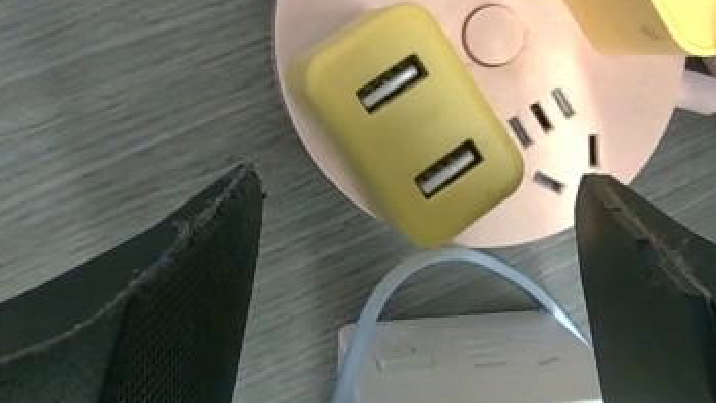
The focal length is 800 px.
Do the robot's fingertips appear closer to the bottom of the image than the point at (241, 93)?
Yes.

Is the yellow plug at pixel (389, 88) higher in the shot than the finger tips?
Yes.

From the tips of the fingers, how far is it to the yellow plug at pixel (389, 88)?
2.0 centimetres in a straight line.

